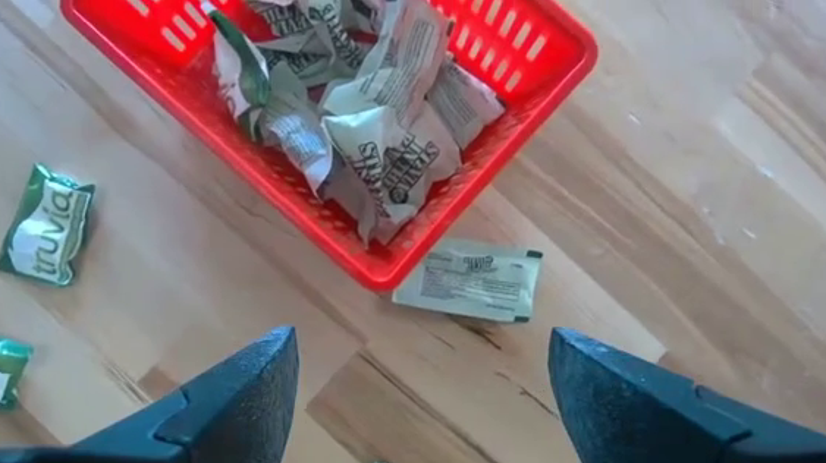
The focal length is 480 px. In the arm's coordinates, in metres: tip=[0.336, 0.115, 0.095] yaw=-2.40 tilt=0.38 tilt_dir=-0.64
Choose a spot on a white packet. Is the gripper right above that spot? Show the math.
White packet: pixel (473, 279)
Going straight down, the gripper lands at: (425, 310)
Error right in the image ≈ 0.021 m
Error up in the image ≈ 0.013 m
Image right, in the arm's axes = (cos(yaw), sin(yaw)) = (cos(-2.40), sin(-2.40)) = (-0.737, -0.675)
Image up, in the arm's axes = (-sin(yaw), cos(yaw)) = (0.675, -0.737)
Move = error right * image right + error up * image up = 0.021 * (-0.737, -0.675) + 0.013 * (0.675, -0.737) = (-0.007, -0.024) m
New position = tip + move = (0.336, 0.115) + (-0.007, -0.024) = (0.329, 0.091) m
Distance to move = sqrt((-0.007)^2 + (-0.024)^2) = 0.025 m
Lined up (within 0.02 m)? 0.025 >= 0.02, so no
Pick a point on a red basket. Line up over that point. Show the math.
Red basket: pixel (521, 44)
Going straight down, the gripper lands at: (425, 310)
Error right in the image ≈ 0.036 m
Error up in the image ≈ 0.101 m
Image right, in the arm's axes = (cos(yaw), sin(yaw)) = (cos(-2.40), sin(-2.40)) = (-0.737, -0.675)
Image up, in the arm's axes = (-sin(yaw), cos(yaw)) = (0.675, -0.737)
Move = error right * image right + error up * image up = 0.036 * (-0.737, -0.675) + 0.101 * (0.675, -0.737) = (0.042, -0.099) m
New position = tip + move = (0.336, 0.115) + (0.042, -0.099) = (0.378, 0.016) m
Distance to move = sqrt(0.042^2 + (-0.099)^2) = 0.108 m
Already lined up (within 0.02 m)? 0.108 >= 0.02, so no
